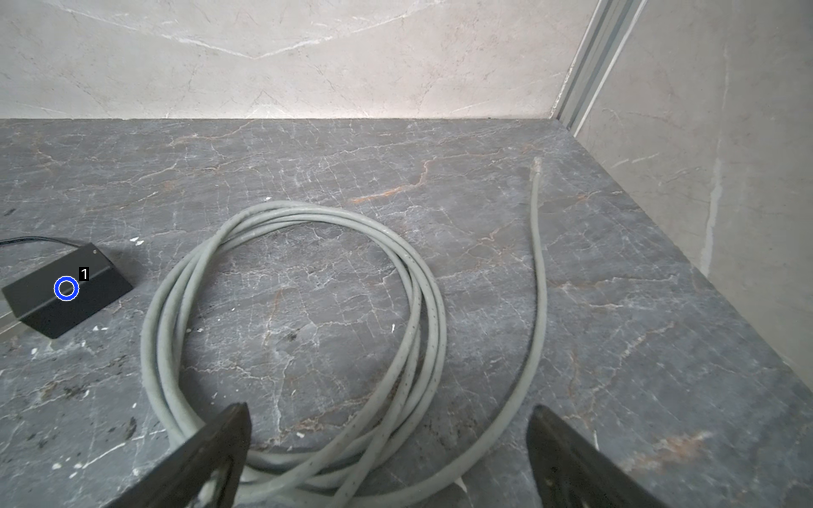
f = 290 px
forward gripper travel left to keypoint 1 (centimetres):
9.5
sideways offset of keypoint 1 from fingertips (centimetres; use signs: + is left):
20.5
